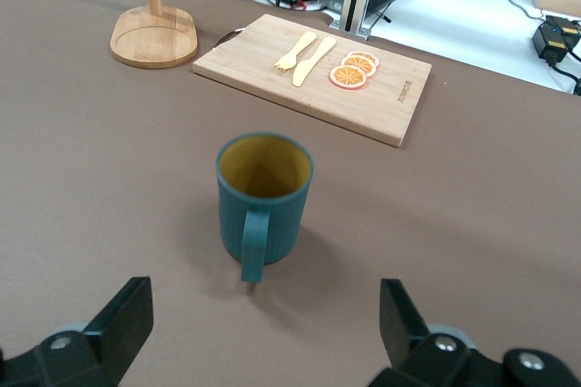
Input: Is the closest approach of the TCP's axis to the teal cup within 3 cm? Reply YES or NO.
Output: YES
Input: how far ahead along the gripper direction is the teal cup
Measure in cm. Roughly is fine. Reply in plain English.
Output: About 14 cm.
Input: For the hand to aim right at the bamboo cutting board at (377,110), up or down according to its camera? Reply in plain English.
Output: Up, in its own frame.
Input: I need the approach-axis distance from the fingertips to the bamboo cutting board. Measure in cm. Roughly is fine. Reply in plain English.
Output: Approximately 39 cm.
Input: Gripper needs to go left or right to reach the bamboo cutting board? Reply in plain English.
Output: From what I can see, right.
